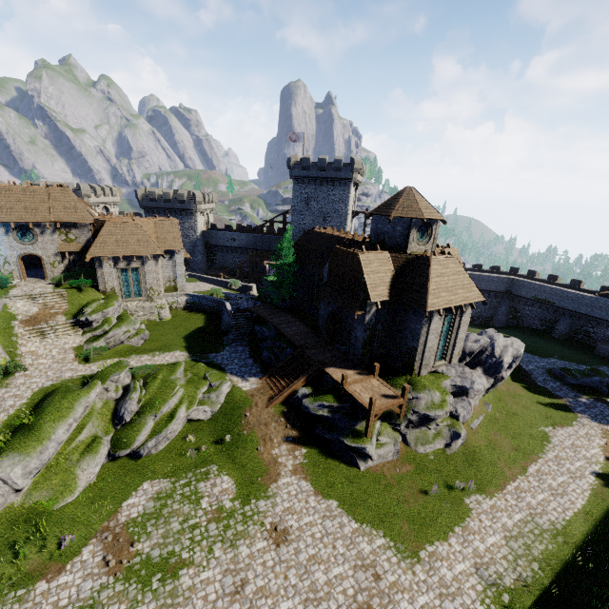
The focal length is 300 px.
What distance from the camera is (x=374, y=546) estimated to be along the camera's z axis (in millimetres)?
15805

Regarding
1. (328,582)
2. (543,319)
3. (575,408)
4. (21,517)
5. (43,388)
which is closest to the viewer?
(328,582)

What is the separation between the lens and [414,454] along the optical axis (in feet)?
70.1

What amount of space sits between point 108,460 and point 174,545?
7668 millimetres

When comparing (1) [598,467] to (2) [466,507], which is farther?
(1) [598,467]

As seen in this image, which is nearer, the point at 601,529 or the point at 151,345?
the point at 601,529

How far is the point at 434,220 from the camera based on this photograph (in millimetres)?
24906

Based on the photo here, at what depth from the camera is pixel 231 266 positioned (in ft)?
197

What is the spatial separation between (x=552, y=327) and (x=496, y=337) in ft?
90.5

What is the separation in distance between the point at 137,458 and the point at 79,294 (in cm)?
1961

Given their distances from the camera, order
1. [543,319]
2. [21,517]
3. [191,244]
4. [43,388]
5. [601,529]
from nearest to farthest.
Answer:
[21,517], [601,529], [43,388], [543,319], [191,244]

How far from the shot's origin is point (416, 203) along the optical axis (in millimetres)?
24172

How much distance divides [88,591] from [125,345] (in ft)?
61.7

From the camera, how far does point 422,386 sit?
22.5 m

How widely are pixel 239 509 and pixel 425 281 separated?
18984mm

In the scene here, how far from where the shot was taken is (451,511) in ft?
58.7

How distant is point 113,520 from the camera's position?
16203 mm

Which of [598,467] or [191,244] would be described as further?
[191,244]

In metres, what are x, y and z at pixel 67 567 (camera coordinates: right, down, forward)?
(-11.03, 12.22, 14.14)

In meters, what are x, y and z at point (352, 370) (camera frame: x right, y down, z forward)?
(3.82, 5.26, 24.22)

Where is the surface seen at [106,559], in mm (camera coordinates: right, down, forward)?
(-9422, 12088, 14461)

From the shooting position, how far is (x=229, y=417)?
22.8 meters

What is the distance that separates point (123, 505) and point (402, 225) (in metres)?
25.9
